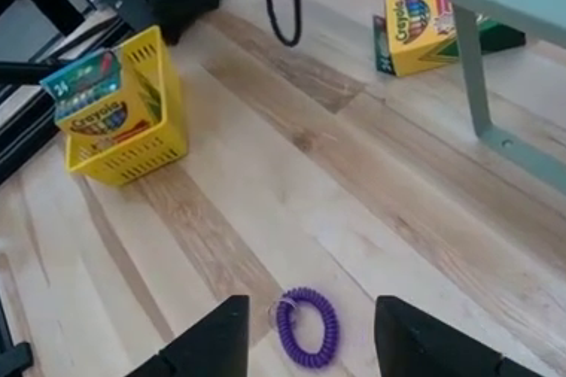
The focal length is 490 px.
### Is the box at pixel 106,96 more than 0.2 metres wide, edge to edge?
no

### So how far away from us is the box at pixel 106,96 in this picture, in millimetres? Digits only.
434

